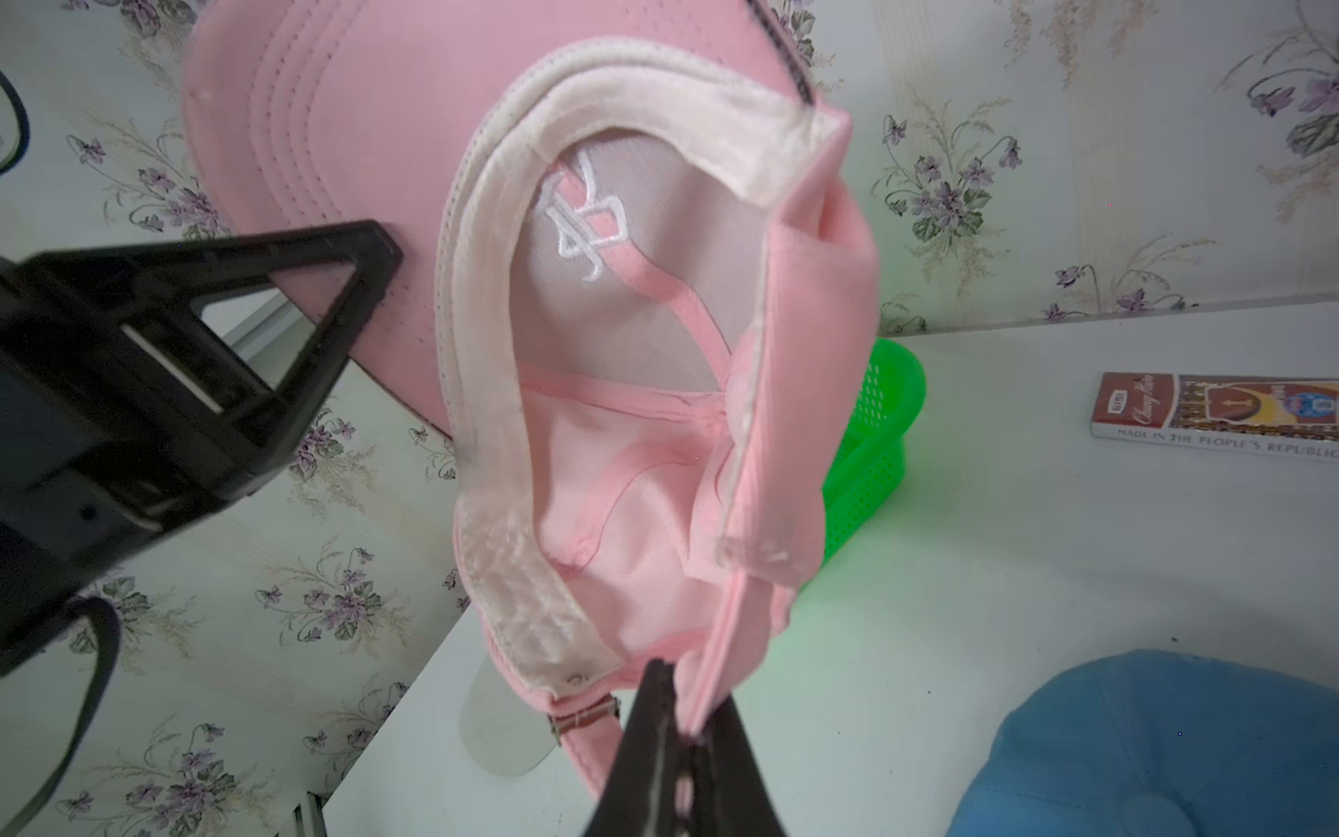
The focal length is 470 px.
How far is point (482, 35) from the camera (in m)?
0.153
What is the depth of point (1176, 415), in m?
0.311
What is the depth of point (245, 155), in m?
0.147
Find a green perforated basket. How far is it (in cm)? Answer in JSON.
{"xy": [867, 472], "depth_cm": 35.1}
